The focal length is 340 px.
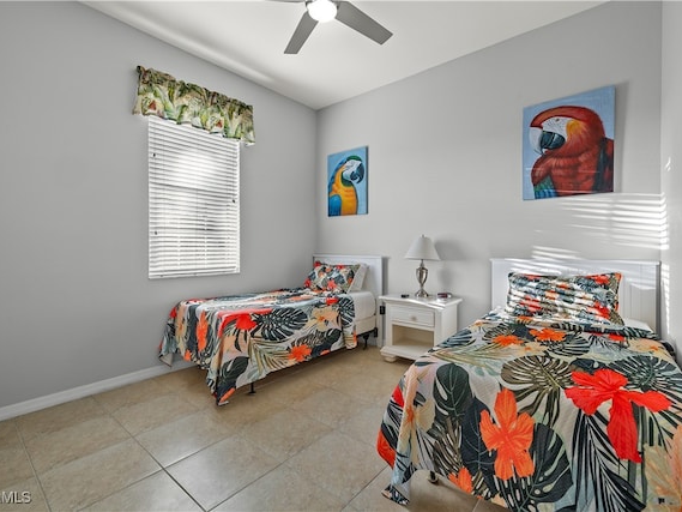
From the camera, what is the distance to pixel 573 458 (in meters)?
1.16

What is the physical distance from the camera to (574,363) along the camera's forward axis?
1.48 metres

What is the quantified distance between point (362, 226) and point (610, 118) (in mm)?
2346

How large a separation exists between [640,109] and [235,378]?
3.46m

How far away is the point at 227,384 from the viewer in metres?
2.35

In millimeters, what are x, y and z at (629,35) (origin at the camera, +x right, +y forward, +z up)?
(2067, 2477, 1581)

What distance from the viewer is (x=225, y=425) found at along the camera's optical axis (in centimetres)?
212

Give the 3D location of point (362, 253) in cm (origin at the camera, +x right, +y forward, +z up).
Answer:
(25, 398, 3)

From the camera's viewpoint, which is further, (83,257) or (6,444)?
(83,257)

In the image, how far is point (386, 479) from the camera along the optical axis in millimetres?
1642

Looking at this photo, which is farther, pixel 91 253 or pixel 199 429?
pixel 91 253

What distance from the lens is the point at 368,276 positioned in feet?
12.7

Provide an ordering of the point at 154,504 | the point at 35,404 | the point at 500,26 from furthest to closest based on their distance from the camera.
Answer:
the point at 500,26
the point at 35,404
the point at 154,504

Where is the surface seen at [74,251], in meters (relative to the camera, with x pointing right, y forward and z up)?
(-1.97, 2.44, 0.04)

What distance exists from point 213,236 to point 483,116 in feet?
9.22

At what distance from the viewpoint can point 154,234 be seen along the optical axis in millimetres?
2899

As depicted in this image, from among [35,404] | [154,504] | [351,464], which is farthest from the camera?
[35,404]

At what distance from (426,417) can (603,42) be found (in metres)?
3.00

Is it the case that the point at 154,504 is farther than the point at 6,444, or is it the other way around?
the point at 6,444

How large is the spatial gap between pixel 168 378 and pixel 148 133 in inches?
82.9

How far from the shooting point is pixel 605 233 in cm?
258

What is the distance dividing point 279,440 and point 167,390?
1216 millimetres

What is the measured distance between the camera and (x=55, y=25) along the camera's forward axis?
235 centimetres
